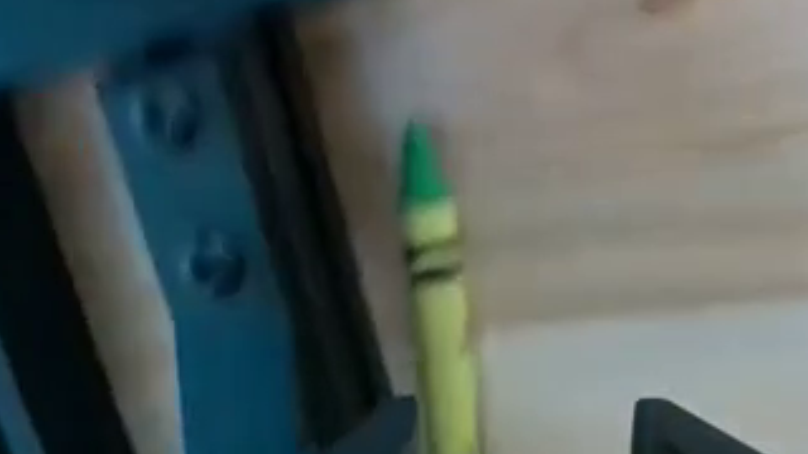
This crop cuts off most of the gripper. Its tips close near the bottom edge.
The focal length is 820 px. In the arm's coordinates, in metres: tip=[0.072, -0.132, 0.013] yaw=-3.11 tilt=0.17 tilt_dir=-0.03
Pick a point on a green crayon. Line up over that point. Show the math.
Green crayon: pixel (445, 382)
Going straight down, the gripper lands at: (551, 368)
Gap right in the picture ≈ -0.017 m
Gap up in the picture ≈ -0.001 m
Picture right, in the arm's axes = (cos(yaw), sin(yaw)) = (cos(-3.11), sin(-3.11)) = (-1.000, -0.032)
Picture up, in the arm's axes = (-sin(yaw), cos(yaw)) = (0.032, -1.000)
Move = gap right · picture right + gap up · picture up = -0.017 · (-1.000, -0.032) + (-0.001) · (0.032, -1.000) = (0.017, 0.002) m
Goal = tip + move = (0.072, -0.132) + (0.017, 0.002) = (0.089, -0.130) m
Length of the move = √(0.017² + 0.002²) = 0.017 m
Lined up to begin with (within 0.02 m)? 0.017 < 0.02, so yes
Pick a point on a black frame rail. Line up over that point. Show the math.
Black frame rail: pixel (218, 316)
Going straight down, the gripper lands at: (551, 368)
Gap right in the picture ≈ -0.044 m
Gap up in the picture ≈ 0.016 m
Picture right, in the arm's axes = (cos(yaw), sin(yaw)) = (cos(-3.11), sin(-3.11)) = (-1.000, -0.032)
Picture up, in the arm's axes = (-sin(yaw), cos(yaw)) = (0.032, -1.000)
Move = gap right · picture right + gap up · picture up = -0.044 · (-1.000, -0.032) + 0.016 · (0.032, -1.000) = (0.045, -0.015) m
Goal = tip + move = (0.072, -0.132) + (0.045, -0.015) = (0.117, -0.147) m
Length of the move = √(0.045² + (-0.015)²) = 0.047 m
Lined up to begin with (within 0.02 m)? 0.047 ≥ 0.02, so no
